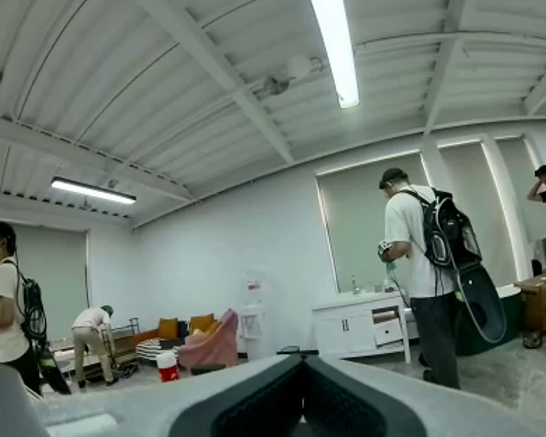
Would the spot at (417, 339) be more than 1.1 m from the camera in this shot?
yes
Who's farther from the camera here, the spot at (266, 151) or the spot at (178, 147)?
My answer is the spot at (266, 151).
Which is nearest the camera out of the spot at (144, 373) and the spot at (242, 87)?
That would be the spot at (242, 87).
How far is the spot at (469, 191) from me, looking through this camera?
2.25 m from the camera.
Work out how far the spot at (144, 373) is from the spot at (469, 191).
Roughly 5.48 m in a straight line.
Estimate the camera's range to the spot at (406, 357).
That's 1.62 m.
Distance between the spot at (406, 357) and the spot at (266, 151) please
About 3.16 m apart.
